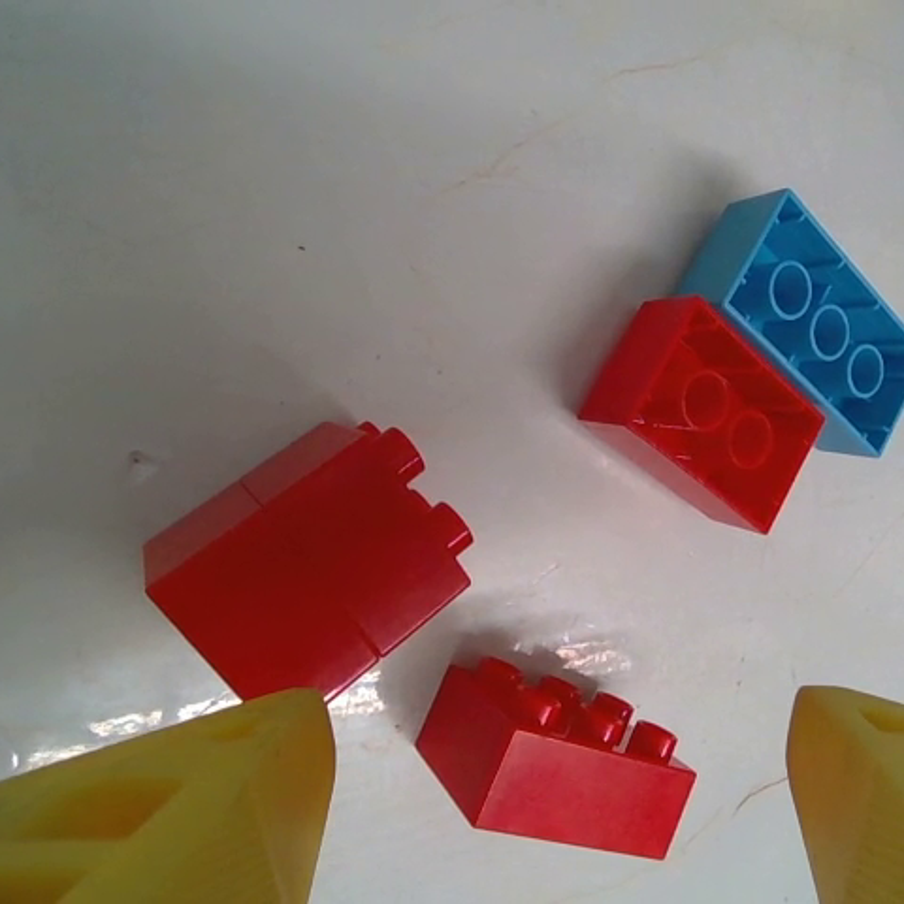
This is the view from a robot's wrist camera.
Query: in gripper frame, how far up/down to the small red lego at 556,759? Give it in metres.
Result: 0.039 metres down
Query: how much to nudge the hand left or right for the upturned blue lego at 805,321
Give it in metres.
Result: 0.057 metres to the right
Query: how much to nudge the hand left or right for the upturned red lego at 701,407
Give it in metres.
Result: 0.031 metres to the right
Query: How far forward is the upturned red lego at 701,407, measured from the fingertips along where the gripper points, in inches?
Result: 3.0 inches
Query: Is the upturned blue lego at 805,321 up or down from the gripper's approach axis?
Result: up
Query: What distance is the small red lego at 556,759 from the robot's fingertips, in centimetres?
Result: 4.8 centimetres
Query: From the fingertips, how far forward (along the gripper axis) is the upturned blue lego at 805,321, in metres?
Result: 0.098 metres
